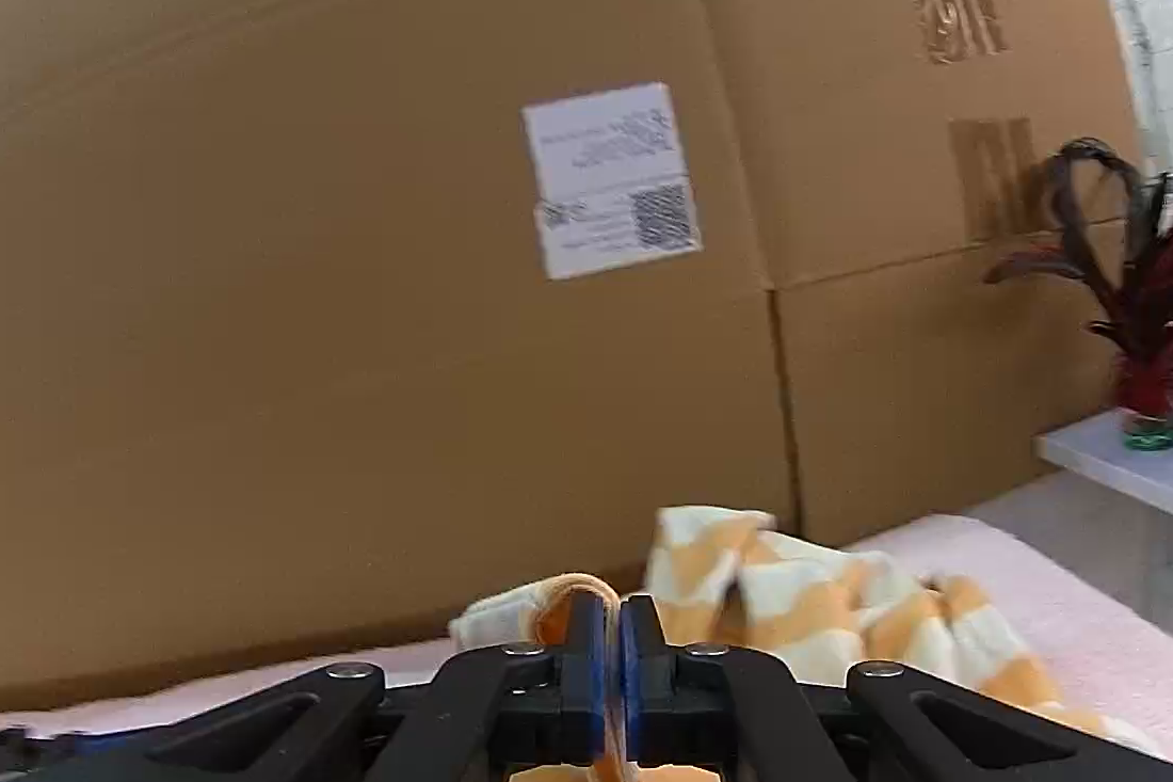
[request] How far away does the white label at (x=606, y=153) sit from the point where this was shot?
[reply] 0.363 m
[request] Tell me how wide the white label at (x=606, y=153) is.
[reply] 0.071 m
